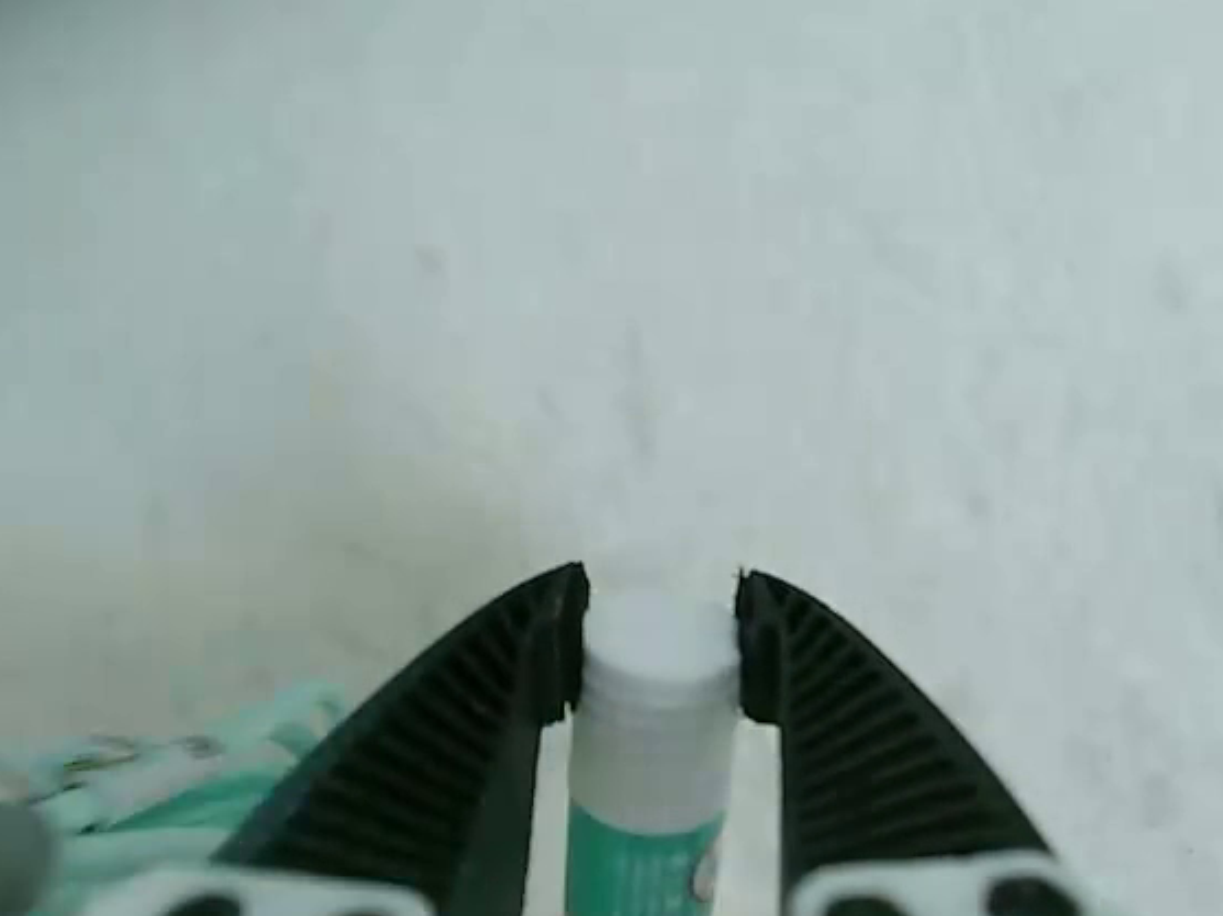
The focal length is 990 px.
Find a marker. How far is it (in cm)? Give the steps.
Pixel: (655, 809)
Edges: (570, 783), (730, 794)
Size in pixels = sqrt((730 - 570)^2 + (794 - 783)^2) = 160 px
Physical size: about 2.2 cm
Distance from the camera = focal length * physical size / size in pixels = 990 * 2.2 / 160 = 13.6 cm
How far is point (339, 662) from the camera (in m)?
0.276
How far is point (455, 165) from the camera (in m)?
0.291
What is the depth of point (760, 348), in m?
0.263
